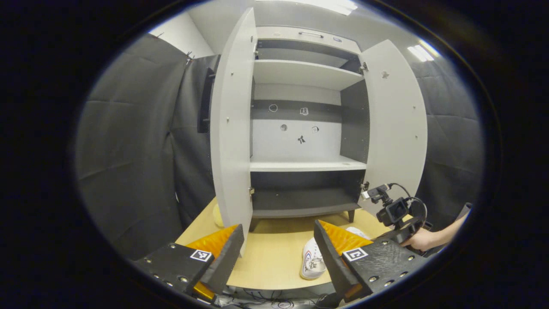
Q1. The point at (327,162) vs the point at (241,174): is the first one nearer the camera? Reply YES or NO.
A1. NO

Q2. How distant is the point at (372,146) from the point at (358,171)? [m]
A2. 0.149 meters

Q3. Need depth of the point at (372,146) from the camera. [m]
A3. 0.444 meters

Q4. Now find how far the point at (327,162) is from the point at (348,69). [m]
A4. 0.584 meters

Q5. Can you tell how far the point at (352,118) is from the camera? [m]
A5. 0.557 meters

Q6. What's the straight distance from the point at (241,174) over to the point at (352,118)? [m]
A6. 0.573 meters

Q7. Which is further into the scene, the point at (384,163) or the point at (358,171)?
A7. the point at (358,171)

